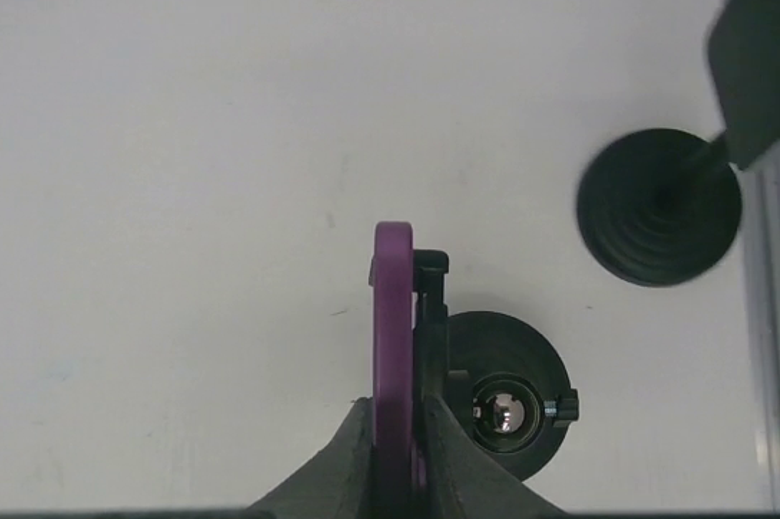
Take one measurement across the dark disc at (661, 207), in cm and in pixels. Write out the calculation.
True size ≈ 10.9 cm
Opposite edges: (577, 207), (740, 207)
Size in the image = 740 - 577 = 163 px
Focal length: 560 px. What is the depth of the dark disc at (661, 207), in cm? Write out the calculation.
Distance from the camera = focal length × true size / size in the image = 560 × 10.9 / 163 = 37.4 cm
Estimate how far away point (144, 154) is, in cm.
42.2
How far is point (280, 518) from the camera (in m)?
0.074
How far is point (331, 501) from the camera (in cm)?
8.1
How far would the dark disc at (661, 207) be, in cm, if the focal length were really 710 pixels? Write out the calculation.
Distance from the camera = focal length × true size / size in the image = 710 × 10.9 / 163 = 47.5 cm
